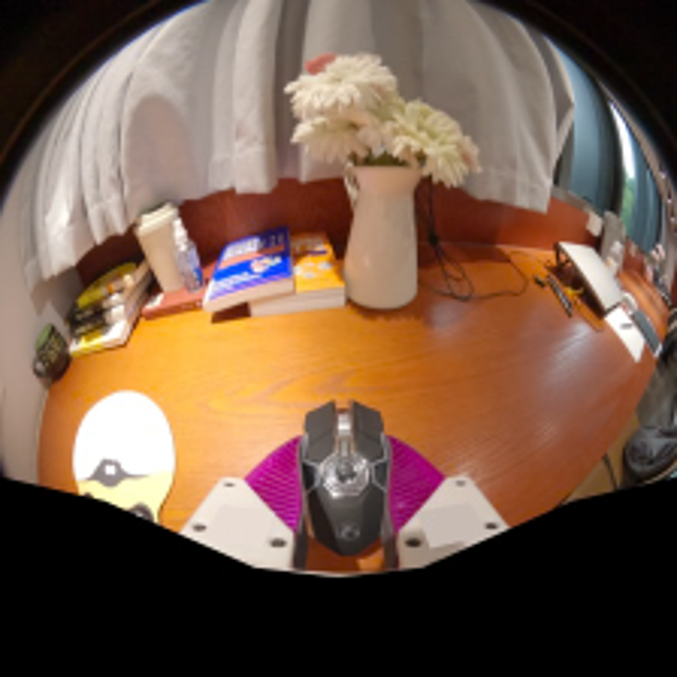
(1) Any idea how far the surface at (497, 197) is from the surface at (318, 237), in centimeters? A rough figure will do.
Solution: roughly 37 cm
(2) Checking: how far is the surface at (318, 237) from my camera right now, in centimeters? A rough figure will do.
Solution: roughly 52 cm
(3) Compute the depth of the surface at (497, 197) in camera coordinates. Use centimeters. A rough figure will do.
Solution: roughly 38 cm
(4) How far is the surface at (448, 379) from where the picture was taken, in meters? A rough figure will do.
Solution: roughly 0.32 m
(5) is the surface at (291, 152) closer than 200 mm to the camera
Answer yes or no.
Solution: no
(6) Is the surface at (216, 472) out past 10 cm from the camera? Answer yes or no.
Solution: yes
